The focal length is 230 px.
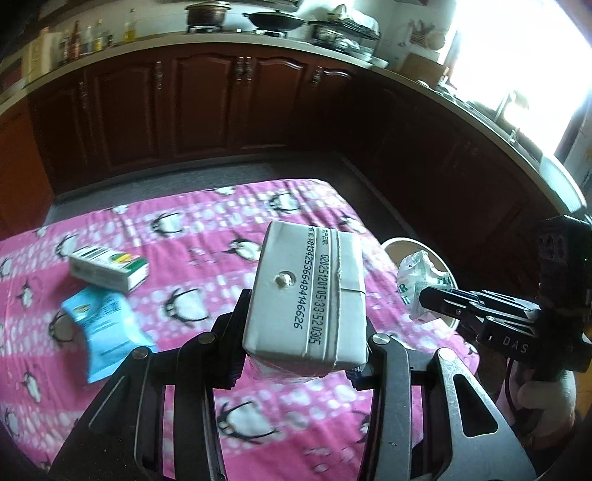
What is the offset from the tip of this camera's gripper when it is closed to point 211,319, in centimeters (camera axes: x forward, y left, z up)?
(10.3, 9.1, -5.1)

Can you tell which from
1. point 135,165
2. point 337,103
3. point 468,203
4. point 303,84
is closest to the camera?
point 468,203

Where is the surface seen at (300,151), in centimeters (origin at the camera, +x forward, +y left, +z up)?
(145.6, -5.0, 61.7)

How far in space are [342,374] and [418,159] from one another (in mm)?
1204

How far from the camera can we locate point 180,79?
2.495 feet

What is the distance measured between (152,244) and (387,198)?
4.434 feet

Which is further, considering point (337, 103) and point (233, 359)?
point (337, 103)

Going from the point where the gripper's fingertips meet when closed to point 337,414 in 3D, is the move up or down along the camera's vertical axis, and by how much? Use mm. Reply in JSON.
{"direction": "down", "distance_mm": 136}

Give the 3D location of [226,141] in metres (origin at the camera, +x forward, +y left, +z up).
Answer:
(1.164, 0.374, 0.569)

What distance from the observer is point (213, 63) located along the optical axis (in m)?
0.772

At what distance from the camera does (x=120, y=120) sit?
29.14 inches

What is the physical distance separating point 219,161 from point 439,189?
1238mm

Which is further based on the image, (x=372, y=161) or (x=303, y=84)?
(x=372, y=161)

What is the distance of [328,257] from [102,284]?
0.842 ft

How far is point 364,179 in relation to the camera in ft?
4.829

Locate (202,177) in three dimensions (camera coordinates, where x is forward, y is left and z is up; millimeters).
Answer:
(1179, 510, 370)

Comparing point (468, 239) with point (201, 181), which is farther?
point (201, 181)

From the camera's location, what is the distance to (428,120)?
910 millimetres

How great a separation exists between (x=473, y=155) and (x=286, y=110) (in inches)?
40.53

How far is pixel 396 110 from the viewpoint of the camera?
3.490ft

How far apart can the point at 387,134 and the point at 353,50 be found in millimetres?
732

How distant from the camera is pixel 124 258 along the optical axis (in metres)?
0.220

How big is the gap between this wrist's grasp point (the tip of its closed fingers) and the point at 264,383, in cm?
13.2

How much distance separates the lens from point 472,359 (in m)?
0.203

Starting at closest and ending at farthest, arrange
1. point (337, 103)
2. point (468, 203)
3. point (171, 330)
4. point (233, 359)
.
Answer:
point (233, 359)
point (171, 330)
point (468, 203)
point (337, 103)

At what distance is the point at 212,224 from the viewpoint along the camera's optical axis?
31.9cm

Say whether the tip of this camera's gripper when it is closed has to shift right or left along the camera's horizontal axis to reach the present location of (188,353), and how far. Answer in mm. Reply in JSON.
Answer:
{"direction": "left", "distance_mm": 33}
